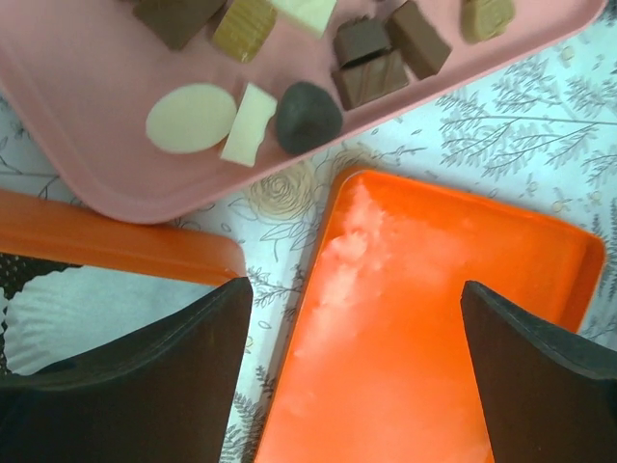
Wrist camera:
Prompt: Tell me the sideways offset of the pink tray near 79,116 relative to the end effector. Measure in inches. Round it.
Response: The off-center distance of the pink tray near 79,116 from the gripper centerline is 5 inches left.

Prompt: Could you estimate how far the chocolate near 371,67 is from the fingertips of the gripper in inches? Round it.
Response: From the end effector fingertips to the chocolate near 371,67 it is 4 inches.

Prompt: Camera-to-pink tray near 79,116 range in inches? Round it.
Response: The depth of the pink tray near 79,116 is 7 inches.

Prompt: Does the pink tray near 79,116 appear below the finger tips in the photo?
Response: No.

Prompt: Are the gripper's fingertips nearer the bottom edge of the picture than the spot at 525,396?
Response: No.

